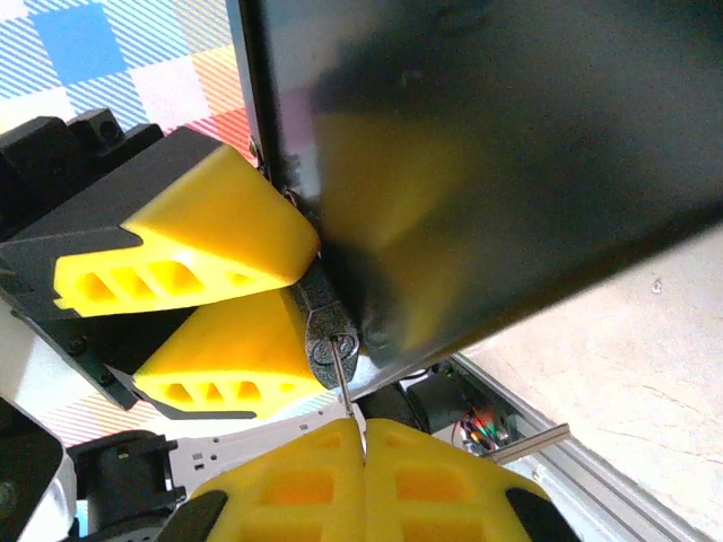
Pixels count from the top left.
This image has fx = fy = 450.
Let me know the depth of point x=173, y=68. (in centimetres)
approx. 63.9 centimetres
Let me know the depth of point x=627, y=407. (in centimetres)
approx. 28.8 centimetres
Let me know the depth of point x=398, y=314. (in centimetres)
approx. 9.0 centimetres
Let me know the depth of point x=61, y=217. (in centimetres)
approx. 10.4 centimetres
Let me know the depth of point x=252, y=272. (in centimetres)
approx. 9.9 centimetres
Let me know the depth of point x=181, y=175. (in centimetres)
approx. 10.3 centimetres
